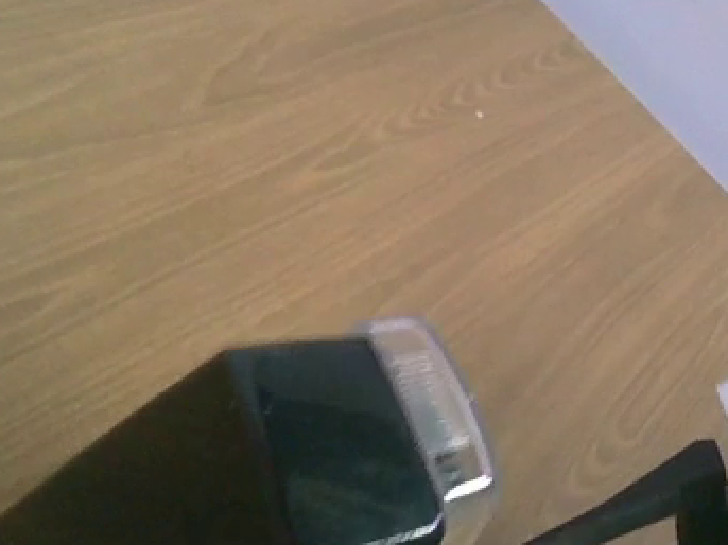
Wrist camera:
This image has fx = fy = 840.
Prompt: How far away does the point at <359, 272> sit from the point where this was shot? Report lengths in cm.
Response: 40.7 cm

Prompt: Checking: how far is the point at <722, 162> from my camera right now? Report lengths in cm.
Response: 63.1 cm

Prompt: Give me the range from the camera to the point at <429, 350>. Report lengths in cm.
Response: 13.4 cm

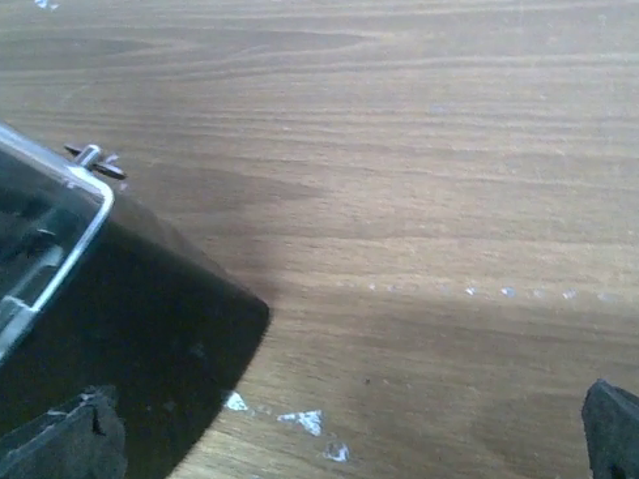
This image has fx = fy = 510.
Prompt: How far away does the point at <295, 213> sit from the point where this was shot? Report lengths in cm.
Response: 17.6 cm

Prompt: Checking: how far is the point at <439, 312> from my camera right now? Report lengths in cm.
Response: 14.4 cm

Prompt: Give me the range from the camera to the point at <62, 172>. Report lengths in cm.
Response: 10.9 cm

